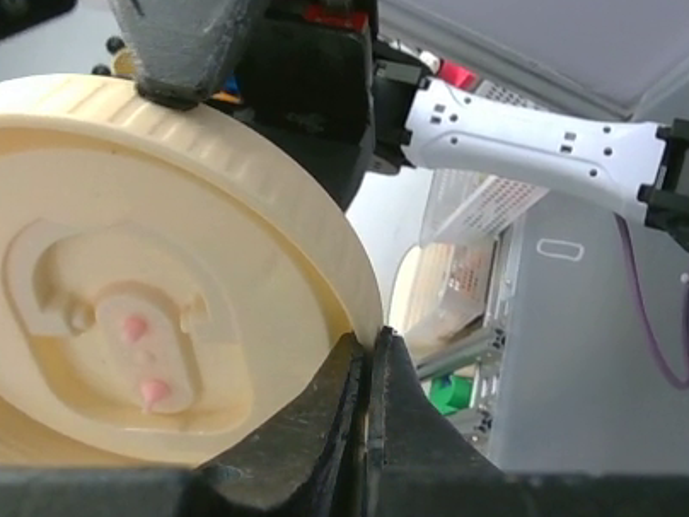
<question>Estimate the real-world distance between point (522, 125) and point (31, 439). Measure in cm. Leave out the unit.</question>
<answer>41.6</answer>
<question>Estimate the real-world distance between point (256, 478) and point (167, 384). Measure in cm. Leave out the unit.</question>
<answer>10.3</answer>
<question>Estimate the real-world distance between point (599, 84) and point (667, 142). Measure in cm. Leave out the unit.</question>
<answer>38.4</answer>
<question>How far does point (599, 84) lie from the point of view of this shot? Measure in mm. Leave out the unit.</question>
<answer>810</answer>
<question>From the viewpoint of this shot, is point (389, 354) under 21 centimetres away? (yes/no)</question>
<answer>Yes</answer>
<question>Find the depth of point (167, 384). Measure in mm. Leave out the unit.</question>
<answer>169</answer>
